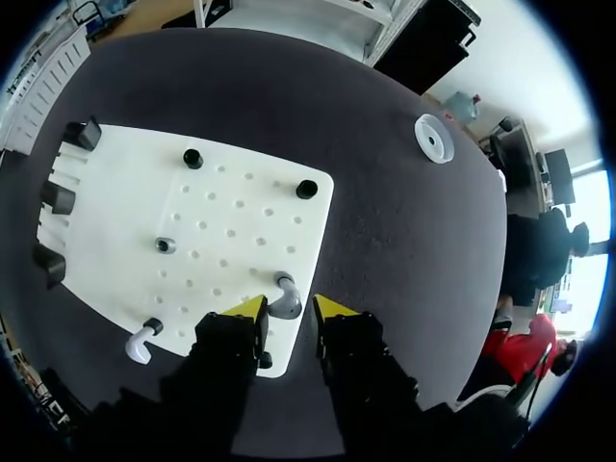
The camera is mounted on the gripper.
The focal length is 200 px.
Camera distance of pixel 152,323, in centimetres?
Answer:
Looks like 10.0 cm.
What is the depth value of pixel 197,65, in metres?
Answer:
0.138 m or so.
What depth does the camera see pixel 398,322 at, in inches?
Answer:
6.0 in, roughly.
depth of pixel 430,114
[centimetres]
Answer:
The camera is 19.8 cm from pixel 430,114.
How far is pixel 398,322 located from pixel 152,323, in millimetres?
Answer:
Roughly 200 mm in a straight line.
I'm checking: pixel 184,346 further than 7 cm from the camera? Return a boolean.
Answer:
True
